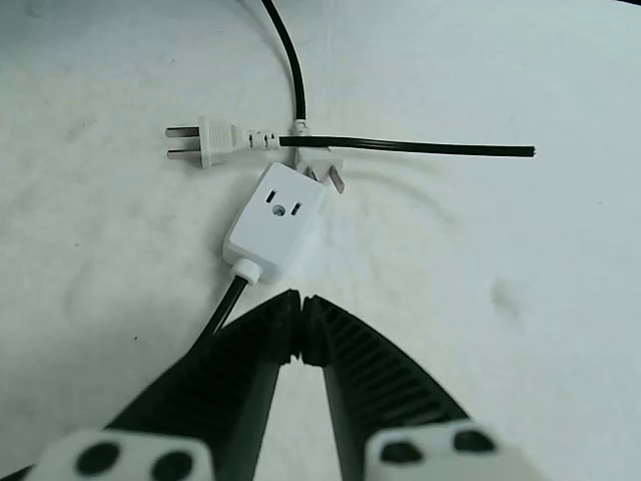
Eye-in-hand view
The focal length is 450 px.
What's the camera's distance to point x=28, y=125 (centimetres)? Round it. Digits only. 20
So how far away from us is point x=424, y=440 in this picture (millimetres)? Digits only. 77
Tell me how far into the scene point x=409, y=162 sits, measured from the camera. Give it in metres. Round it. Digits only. 0.25
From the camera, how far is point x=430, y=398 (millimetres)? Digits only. 90
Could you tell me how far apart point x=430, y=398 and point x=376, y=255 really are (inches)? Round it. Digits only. 5
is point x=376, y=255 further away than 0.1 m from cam Yes
